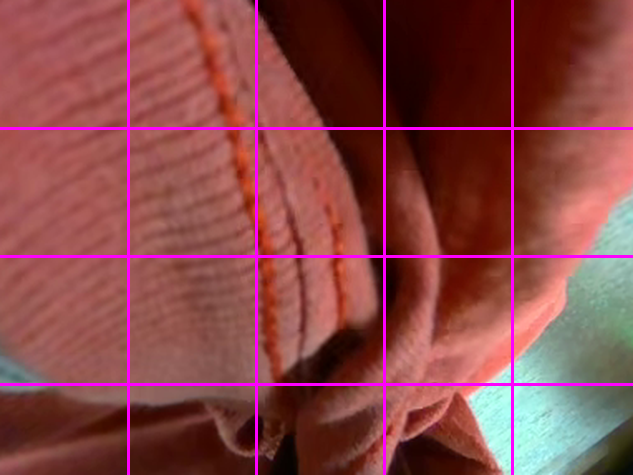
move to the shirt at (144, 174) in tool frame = left by 21 mm, up by 54 mm, back by 13 mm
